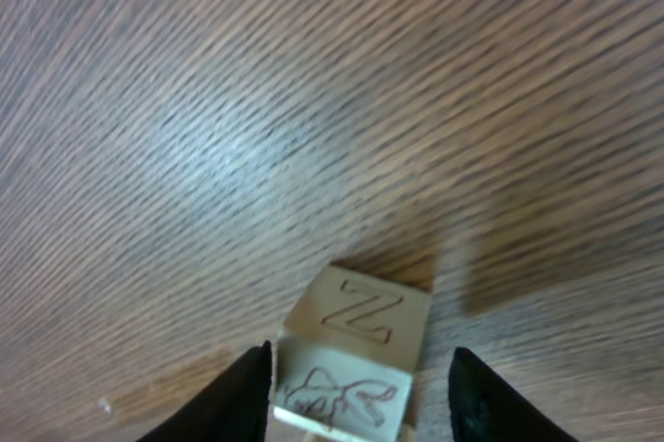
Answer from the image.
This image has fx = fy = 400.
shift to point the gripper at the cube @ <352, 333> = 0.00 m left and 0.01 m up
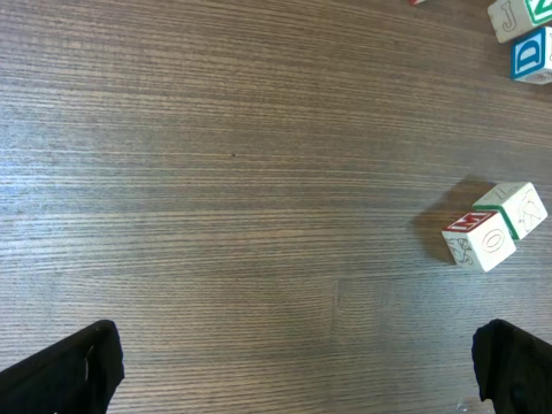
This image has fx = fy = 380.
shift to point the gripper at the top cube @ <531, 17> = 0.16 m right and 0.08 m up
